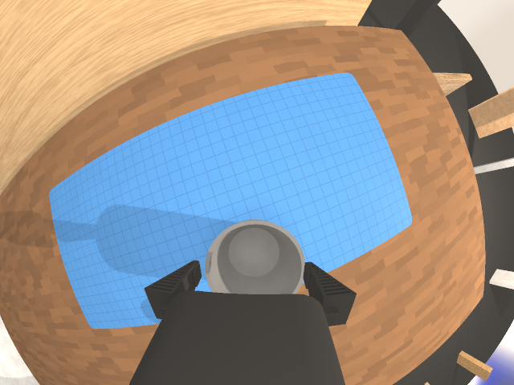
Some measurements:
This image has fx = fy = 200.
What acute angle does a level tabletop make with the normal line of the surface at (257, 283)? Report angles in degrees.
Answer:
12°
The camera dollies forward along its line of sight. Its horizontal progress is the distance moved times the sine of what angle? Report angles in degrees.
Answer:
5°
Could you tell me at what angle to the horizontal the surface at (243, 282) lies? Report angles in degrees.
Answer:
78°
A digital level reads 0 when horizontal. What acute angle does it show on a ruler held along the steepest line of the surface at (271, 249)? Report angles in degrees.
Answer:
0°
